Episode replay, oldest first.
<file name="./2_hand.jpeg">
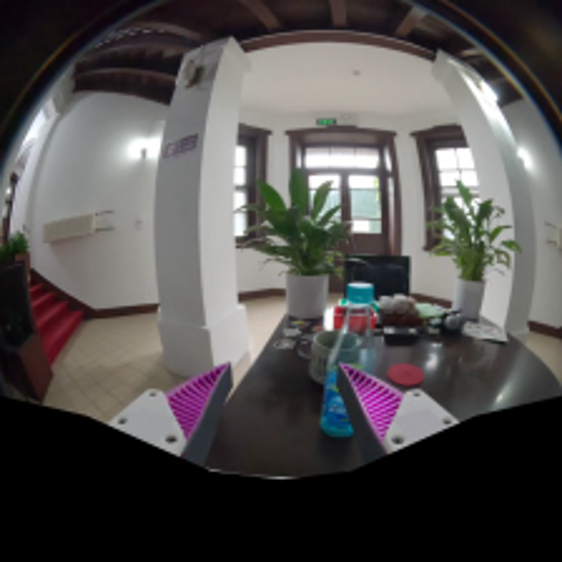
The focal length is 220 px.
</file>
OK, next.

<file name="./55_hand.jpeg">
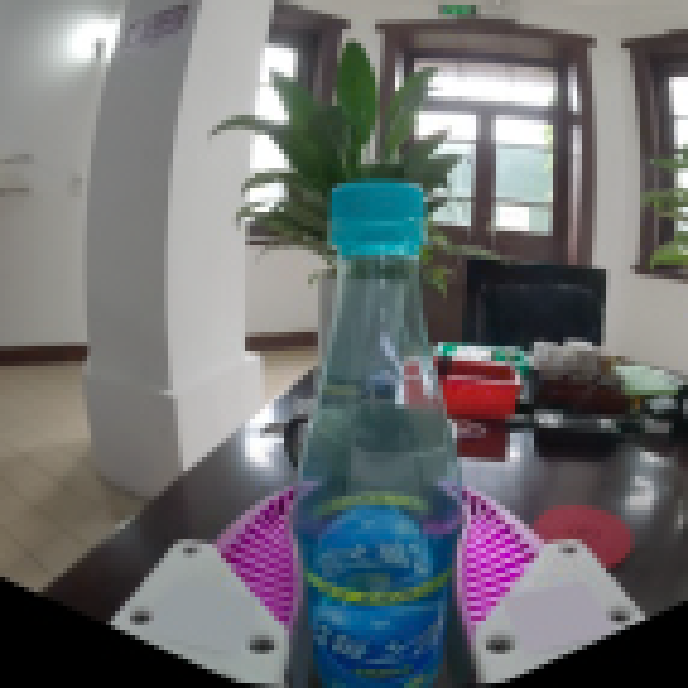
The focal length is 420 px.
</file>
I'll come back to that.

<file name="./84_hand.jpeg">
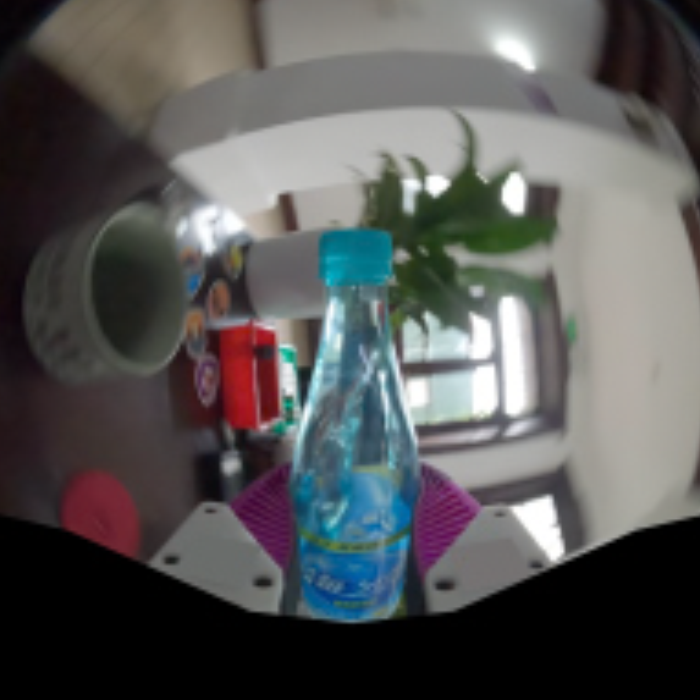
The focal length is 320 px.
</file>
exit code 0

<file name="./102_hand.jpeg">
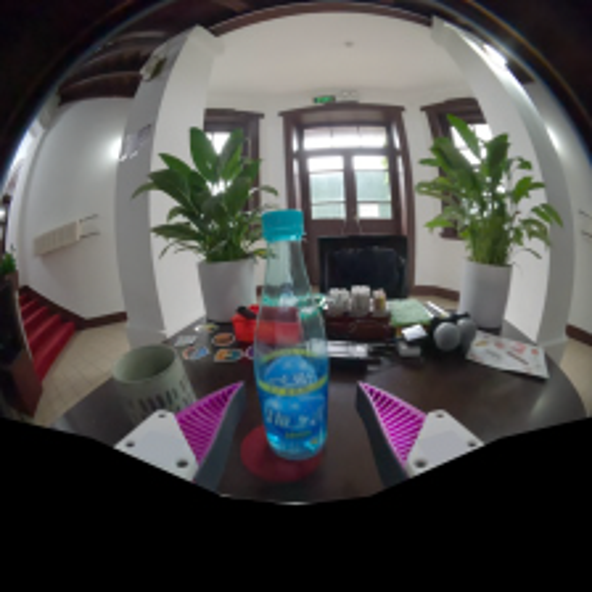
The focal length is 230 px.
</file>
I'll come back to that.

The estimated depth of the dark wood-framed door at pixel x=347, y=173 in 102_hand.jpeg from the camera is 3.2 m.
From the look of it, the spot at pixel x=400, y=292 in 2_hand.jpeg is 1.1 m from the camera.
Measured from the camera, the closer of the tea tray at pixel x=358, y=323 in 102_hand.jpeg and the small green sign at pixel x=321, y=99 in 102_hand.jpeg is the tea tray.
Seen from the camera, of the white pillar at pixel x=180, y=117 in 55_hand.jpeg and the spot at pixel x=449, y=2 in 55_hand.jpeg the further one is the spot at pixel x=449, y=2 in 55_hand.jpeg.
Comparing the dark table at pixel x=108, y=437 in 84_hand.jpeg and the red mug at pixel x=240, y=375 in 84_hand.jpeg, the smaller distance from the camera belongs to the dark table.
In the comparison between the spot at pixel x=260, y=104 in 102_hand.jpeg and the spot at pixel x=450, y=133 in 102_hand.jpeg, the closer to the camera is the spot at pixel x=450, y=133 in 102_hand.jpeg.
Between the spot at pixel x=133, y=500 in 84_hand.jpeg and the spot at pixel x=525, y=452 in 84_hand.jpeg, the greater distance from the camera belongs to the spot at pixel x=525, y=452 in 84_hand.jpeg.
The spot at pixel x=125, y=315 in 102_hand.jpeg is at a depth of 2.6 m.
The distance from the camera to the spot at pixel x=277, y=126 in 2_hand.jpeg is 3.3 m.
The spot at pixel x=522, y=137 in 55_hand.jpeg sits 3.2 m from the camera.
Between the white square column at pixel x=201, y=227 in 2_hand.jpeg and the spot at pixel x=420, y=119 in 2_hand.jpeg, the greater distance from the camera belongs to the spot at pixel x=420, y=119 in 2_hand.jpeg.
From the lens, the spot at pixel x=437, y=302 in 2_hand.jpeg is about 2.9 m away.
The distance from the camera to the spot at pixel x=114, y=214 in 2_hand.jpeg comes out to 2.2 m.
